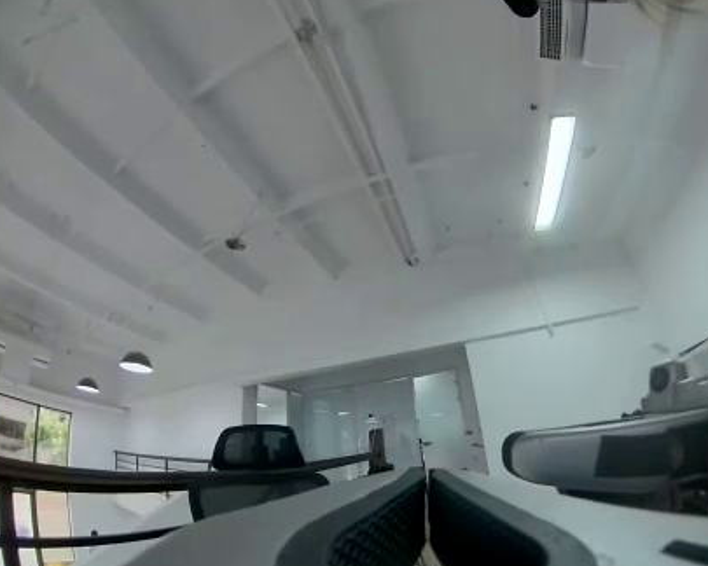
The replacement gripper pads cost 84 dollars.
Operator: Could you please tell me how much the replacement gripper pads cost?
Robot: 84 dollars
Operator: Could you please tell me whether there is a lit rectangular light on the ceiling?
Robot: Yes, a long rectangular light is glowing on the ceiling.
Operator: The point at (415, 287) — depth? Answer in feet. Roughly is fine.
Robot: 11
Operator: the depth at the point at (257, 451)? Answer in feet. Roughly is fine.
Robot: 3
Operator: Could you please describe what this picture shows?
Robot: The picture looks up at the white beamed ceiling of an indoor space, with dark gripper fingers at the bottom edge, a dark mesh-backed chair, a dark railing, glass panels and hanging lamps.
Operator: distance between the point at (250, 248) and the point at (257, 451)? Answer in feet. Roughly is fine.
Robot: 11
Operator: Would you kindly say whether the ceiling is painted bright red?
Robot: No, it isn't.
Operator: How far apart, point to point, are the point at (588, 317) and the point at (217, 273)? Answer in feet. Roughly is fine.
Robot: 17
